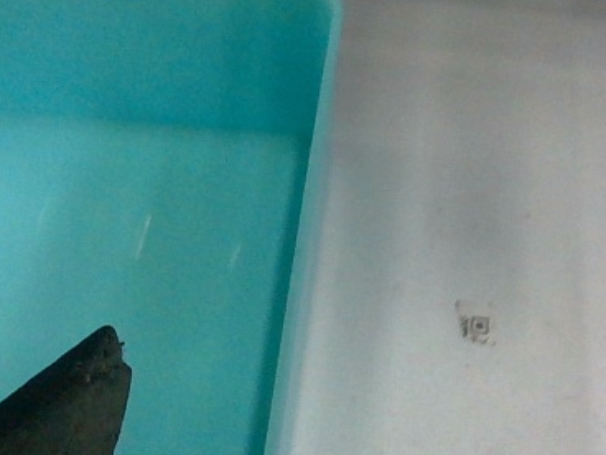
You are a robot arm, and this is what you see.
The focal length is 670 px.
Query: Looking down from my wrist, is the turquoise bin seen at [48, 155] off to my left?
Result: yes
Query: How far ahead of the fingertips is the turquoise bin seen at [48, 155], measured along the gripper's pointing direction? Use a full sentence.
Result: Counting only the direction the gripper points, the turquoise bin seen at [48, 155] is ahead of the jaw tips by 24.0 cm.
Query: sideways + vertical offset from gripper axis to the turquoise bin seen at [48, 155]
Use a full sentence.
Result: To line the gripper up with the turquoise bin seen at [48, 155] in its own frame, it should move 17.2 cm left and 8.8 cm down.
